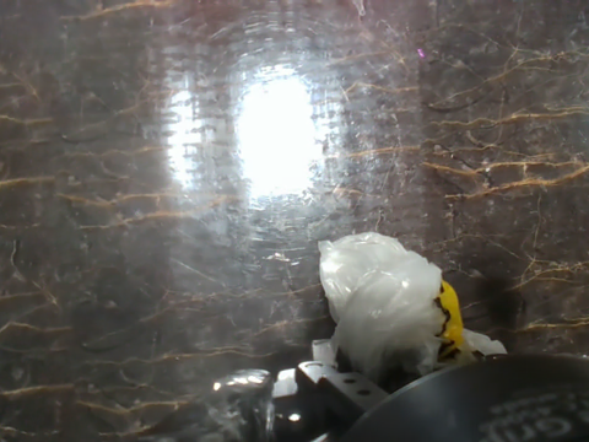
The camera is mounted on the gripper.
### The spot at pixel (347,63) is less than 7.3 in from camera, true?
no

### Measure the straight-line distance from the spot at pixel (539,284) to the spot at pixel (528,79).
5.6 in

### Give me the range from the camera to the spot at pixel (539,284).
15.4 in

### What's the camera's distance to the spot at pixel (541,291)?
15.4 in

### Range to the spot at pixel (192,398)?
15.3 in

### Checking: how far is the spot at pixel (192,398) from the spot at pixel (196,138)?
7.2 in

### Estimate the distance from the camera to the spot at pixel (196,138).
15.4 in

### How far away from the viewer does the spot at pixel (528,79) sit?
15.3 in

